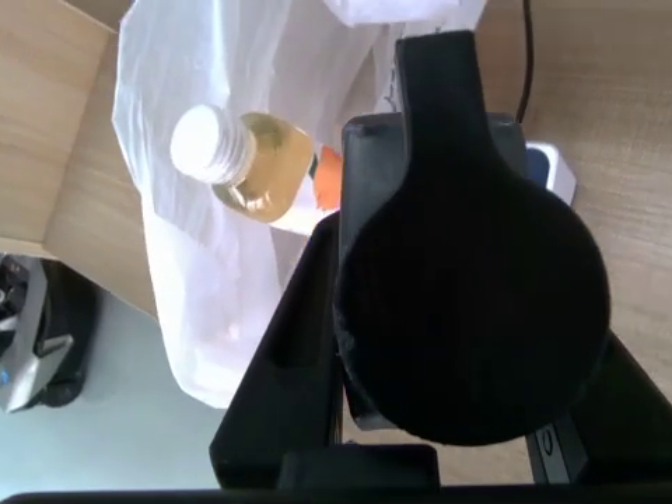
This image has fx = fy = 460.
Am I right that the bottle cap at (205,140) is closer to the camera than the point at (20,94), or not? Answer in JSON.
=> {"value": true}
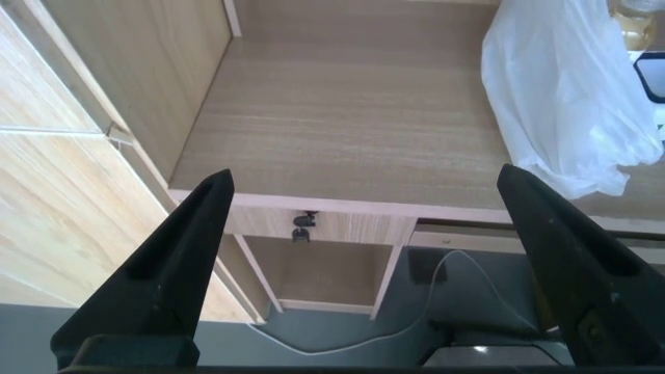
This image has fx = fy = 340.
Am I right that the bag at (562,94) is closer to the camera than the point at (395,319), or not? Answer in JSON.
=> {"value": true}
